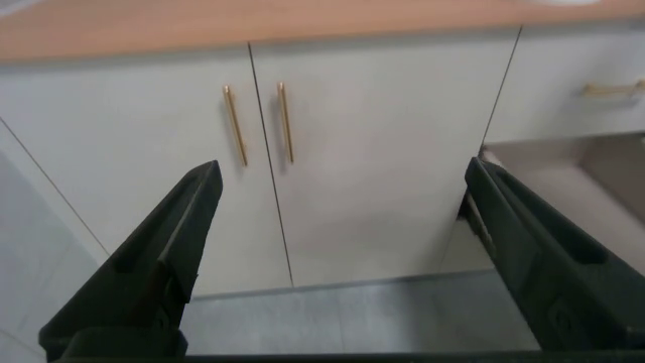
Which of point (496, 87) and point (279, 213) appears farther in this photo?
point (279, 213)

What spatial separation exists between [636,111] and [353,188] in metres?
0.548

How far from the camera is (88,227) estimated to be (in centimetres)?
65.8

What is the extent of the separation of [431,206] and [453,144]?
164 millimetres

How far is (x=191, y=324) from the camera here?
91.8 centimetres

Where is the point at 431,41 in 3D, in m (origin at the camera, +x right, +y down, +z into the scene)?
(0.161, -0.208, 0.478)

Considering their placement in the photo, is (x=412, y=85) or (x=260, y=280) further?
(x=260, y=280)

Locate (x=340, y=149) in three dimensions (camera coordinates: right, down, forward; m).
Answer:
(0.034, -0.063, 0.591)

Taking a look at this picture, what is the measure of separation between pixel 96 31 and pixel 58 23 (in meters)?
0.100

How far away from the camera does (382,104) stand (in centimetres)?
54.0

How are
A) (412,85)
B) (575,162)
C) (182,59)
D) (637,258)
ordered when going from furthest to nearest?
1. (575,162)
2. (637,258)
3. (412,85)
4. (182,59)

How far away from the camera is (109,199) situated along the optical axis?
61.5 centimetres

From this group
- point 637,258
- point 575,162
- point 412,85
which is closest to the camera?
point 412,85

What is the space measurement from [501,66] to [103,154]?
66.4cm

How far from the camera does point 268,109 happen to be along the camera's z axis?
52.3 centimetres

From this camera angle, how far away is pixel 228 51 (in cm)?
45.6

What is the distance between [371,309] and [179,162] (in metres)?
0.659

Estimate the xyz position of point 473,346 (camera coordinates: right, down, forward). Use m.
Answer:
(0.400, 0.425, 0.860)

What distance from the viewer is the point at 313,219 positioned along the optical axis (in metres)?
0.710

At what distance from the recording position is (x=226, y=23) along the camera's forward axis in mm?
445

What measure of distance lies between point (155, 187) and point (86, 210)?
0.503ft

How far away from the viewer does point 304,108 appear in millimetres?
529

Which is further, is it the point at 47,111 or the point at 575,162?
the point at 575,162
